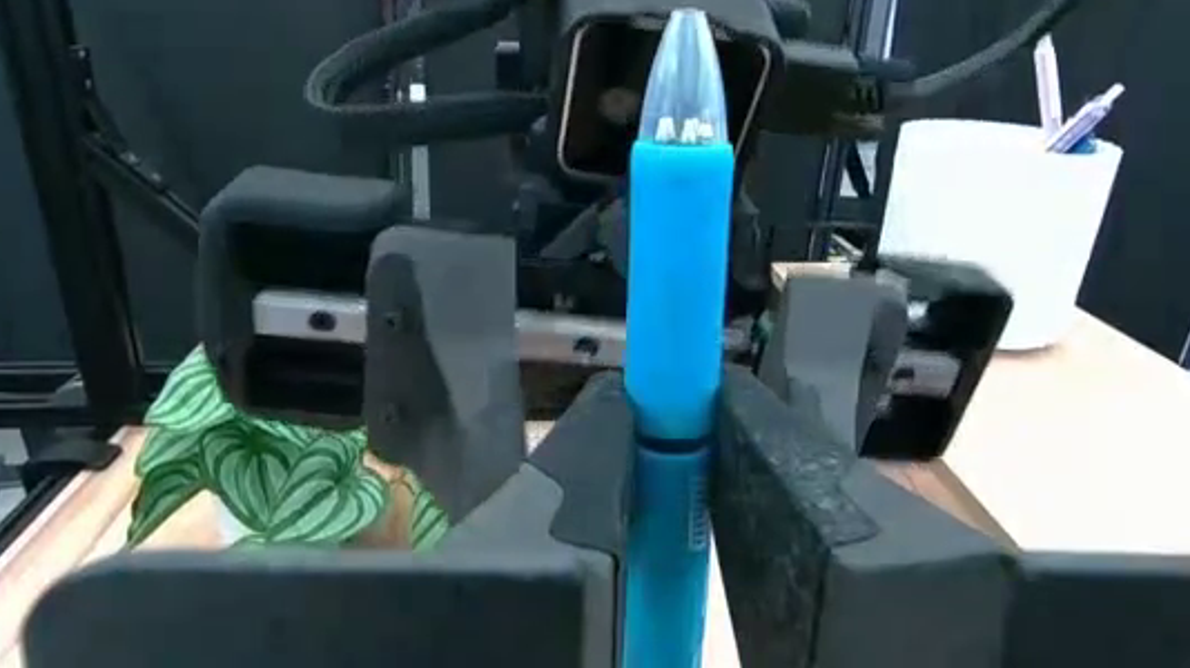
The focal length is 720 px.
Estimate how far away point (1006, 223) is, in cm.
40.2
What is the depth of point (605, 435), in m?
0.081
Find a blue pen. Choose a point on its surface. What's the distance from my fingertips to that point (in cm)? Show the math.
Where the fingertips would meet: at (664, 397), depth ≈ 10.9 cm
Blue pen: at (674, 250), depth ≈ 8.8 cm
Ahead = object depth - fingertip depth = 8.8 - 10.9 = -2.1 cm
Right of the fingertips ≈ -0.1 cm
Down from the fingertips ≈ -2.1 cm
Straight-line distance = sqrt(ahead^2 + right^2 + down^2) = sqrt((-2.1)^2 + (-0.1)^2 + (-2.1)^2) = 3.0 cm
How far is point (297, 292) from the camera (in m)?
0.163
